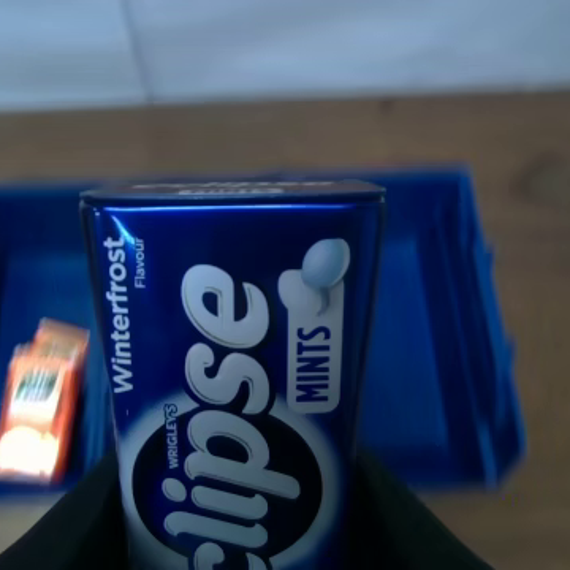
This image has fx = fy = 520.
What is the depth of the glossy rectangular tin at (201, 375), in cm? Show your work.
True span ~ 3.2 cm
Edge pixels: (110, 375), (361, 375)
Span in pixels = 361 - 110 = 251 px
Distance = focal length * true span / span in pixels = 520 * 3.2 / 251 = 6.6 cm
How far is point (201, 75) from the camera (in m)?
0.363
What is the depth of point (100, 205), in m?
0.061
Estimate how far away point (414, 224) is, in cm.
32.8
